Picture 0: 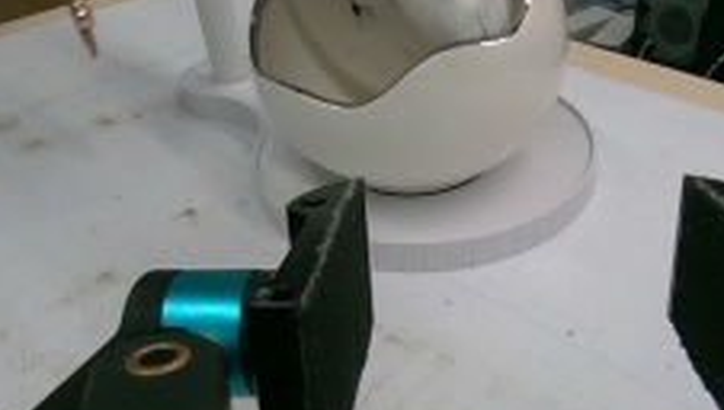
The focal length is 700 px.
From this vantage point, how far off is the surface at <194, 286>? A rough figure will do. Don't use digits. four inches
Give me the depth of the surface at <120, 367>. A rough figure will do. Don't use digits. three inches
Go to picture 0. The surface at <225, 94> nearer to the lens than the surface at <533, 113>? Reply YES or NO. NO
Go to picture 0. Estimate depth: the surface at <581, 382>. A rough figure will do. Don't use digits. nine inches
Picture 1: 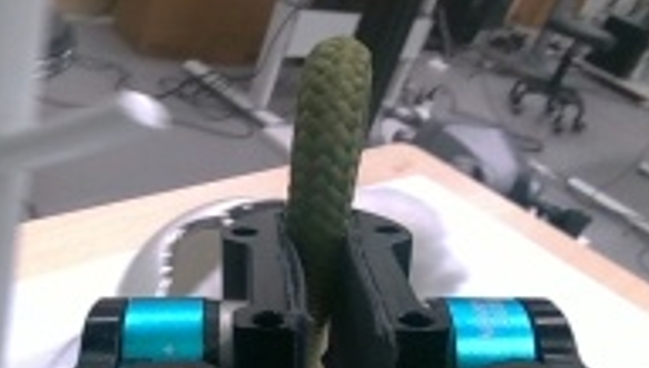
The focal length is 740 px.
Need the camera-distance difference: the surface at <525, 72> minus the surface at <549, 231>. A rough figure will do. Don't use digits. one hundred twenty-eight inches
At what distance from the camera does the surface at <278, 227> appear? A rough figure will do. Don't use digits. five inches
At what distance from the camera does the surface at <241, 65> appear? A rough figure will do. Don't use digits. one hundred fifteen inches
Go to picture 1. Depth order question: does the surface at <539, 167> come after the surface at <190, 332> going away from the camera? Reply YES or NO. YES
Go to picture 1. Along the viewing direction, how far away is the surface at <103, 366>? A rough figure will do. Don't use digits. three inches
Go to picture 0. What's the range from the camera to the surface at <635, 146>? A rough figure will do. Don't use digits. fourteen inches
